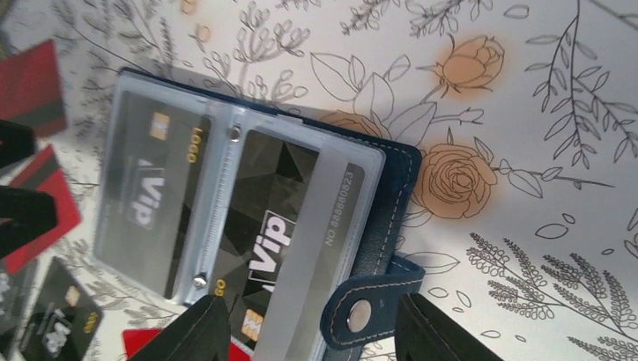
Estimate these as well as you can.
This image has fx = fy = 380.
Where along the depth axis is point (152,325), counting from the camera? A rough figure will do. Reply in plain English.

8 inches from the camera.

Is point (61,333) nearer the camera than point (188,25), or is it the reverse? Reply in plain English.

That would be point (188,25).

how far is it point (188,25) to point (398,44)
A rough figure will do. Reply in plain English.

It's about 4 inches.

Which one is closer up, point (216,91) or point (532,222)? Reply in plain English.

I'd say point (532,222).

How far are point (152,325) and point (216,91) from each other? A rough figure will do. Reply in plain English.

It's about 5 inches.

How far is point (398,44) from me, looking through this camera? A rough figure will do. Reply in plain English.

About 5 inches from the camera.

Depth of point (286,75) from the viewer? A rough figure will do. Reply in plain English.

6 inches, roughly.

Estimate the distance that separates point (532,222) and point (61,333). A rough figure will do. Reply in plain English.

Around 10 inches, point to point.

